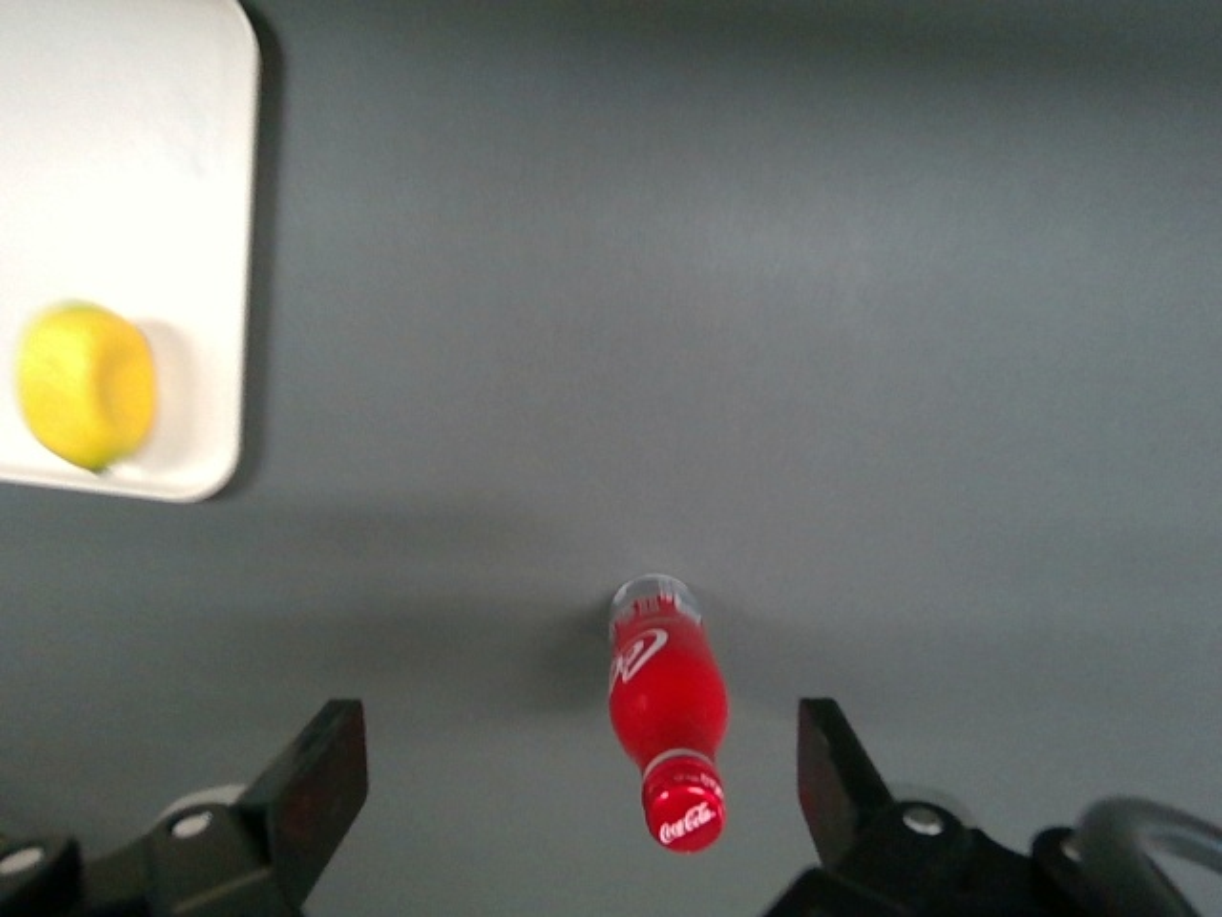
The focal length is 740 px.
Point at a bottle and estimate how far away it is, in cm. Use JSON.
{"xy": [669, 702], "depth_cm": 28.4}
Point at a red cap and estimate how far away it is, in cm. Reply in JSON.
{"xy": [680, 793], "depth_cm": 23.7}
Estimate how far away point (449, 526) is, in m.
0.415
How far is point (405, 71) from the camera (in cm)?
37.9
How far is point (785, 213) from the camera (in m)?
0.395
